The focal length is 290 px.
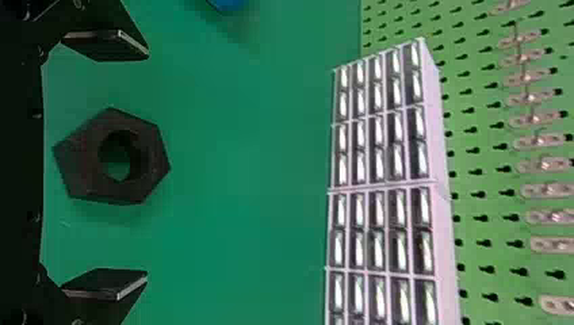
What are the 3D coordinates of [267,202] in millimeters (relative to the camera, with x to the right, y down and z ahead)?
(-37, 65, 513)

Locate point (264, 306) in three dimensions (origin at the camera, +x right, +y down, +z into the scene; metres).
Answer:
(-0.039, 0.233, 0.478)

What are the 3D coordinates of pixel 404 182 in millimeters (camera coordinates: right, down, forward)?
(223, 33, 563)

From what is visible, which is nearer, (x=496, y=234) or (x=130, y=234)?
(x=130, y=234)

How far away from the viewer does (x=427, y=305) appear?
0.480 meters

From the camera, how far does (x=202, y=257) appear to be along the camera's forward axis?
0.399m

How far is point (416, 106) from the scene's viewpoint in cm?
59.5

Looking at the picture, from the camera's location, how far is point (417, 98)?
59.4cm

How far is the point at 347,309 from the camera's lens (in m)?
0.560

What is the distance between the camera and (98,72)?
32.4 centimetres

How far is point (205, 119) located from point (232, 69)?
0.367 ft

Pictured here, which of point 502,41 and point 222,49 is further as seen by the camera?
point 502,41

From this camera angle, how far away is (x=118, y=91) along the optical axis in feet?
1.111

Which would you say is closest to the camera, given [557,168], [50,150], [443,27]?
[50,150]

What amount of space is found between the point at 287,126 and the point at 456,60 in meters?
0.483

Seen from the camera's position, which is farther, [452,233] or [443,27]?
[443,27]

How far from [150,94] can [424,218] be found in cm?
48.1

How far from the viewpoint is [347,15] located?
87.9 cm

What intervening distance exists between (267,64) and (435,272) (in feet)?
1.564

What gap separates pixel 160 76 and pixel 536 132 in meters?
0.698

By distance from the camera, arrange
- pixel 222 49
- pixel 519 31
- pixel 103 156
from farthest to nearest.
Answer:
pixel 519 31 → pixel 222 49 → pixel 103 156

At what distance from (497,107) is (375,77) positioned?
280 mm

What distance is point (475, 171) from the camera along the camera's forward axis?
0.633 m
